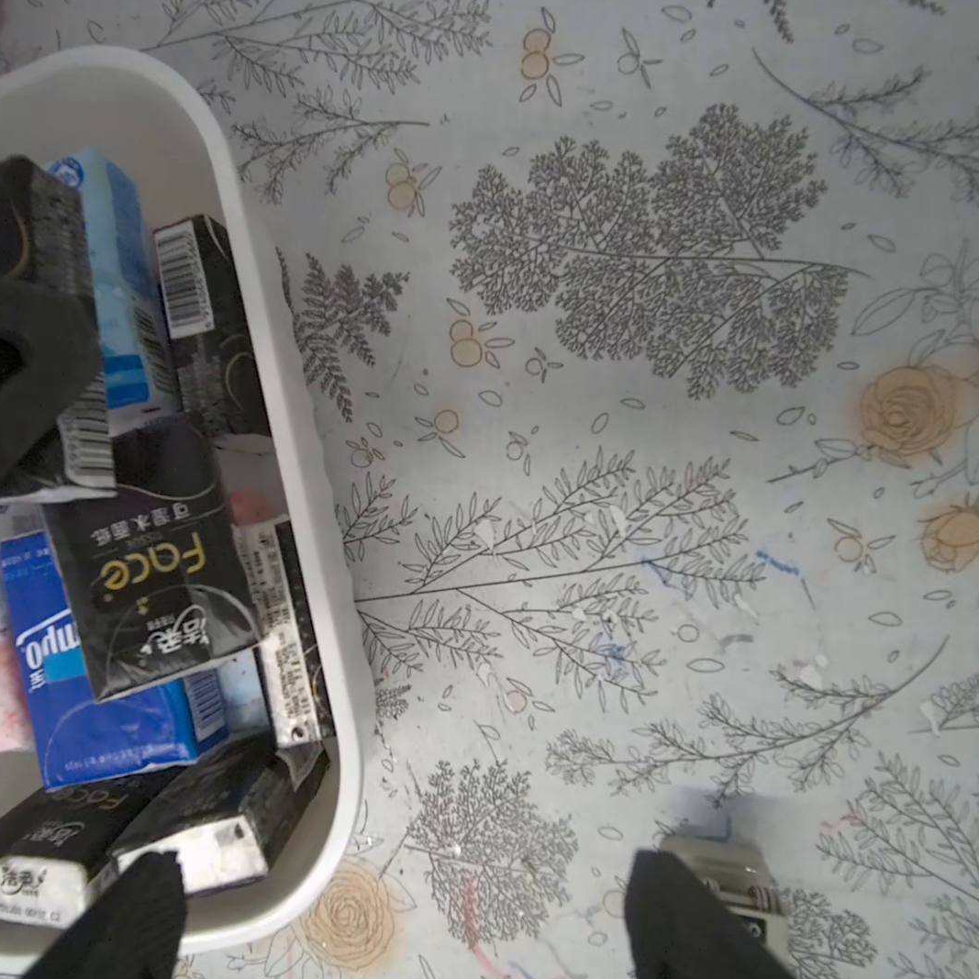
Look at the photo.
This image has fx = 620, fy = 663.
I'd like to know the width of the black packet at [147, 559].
~4.5cm.
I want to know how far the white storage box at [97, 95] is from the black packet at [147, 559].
~12.9cm.
